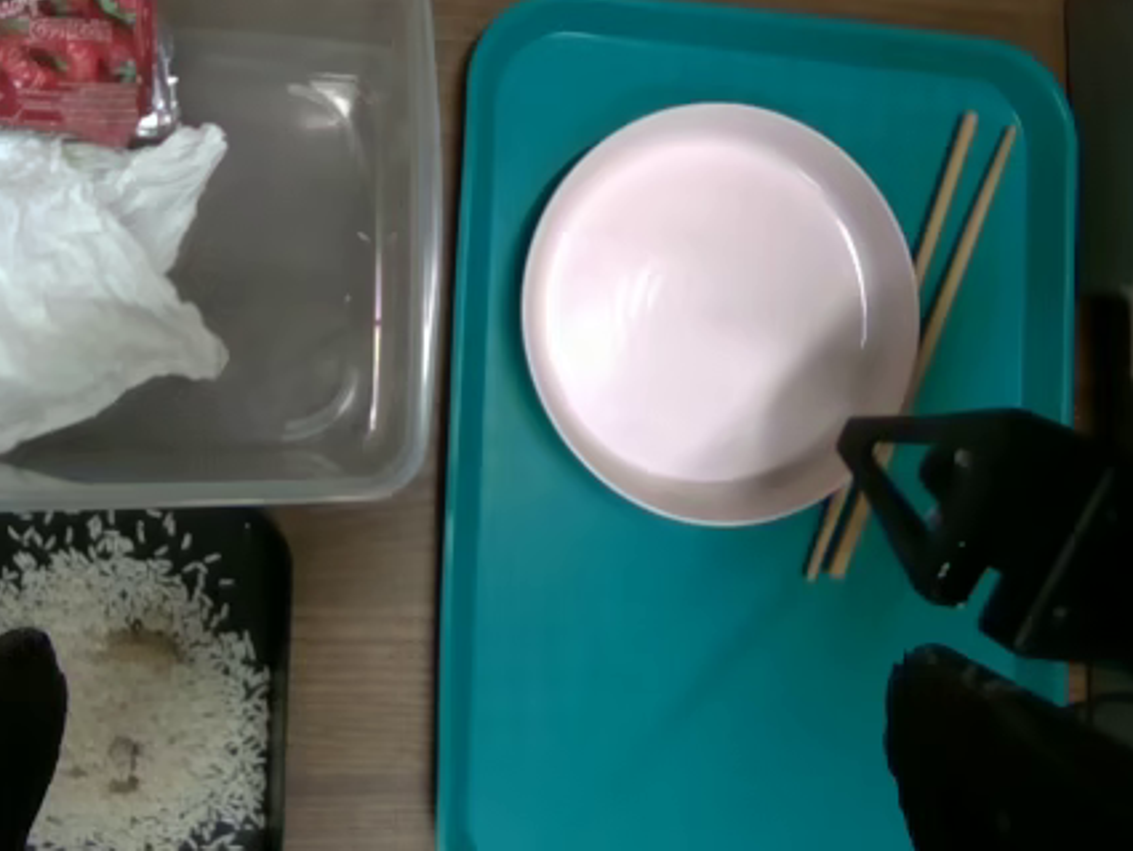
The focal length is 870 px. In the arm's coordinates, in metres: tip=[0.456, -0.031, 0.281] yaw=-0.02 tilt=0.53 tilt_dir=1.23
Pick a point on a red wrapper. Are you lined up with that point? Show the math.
Red wrapper: pixel (41, 62)
Going straight down, the gripper lands at: (364, 497)
Error right in the picture ≈ -0.120 m
Error up in the picture ≈ 0.158 m
Picture right, in the arm's axes = (cos(yaw), sin(yaw)) = (cos(-0.02), sin(-0.02)) = (1.000, -0.020)
Picture up, in the arm's axes = (-sin(yaw), cos(yaw)) = (0.020, 1.000)
Move = error right × picture right + error up × picture up = -0.120 × (1.000, -0.020) + 0.158 × (0.020, 1.000) = (-0.117, 0.160) m
Goal = tip + move = (0.456, -0.031) + (-0.117, 0.160) = (0.339, 0.129) m
Distance to move = √((-0.117)² + 0.160²) = 0.198 m
Lined up (within 0.02 m)? 0.198 ≥ 0.02, so no
